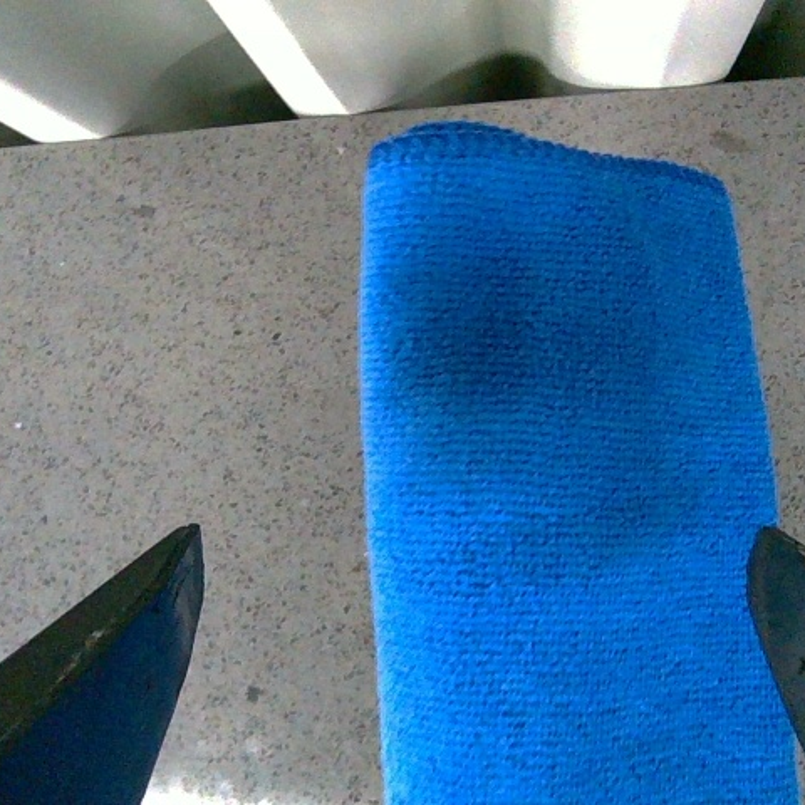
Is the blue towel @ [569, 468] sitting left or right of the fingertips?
right
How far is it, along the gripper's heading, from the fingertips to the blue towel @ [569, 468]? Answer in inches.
2.0
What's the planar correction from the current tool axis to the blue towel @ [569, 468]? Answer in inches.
right 1.2, then down 0.8
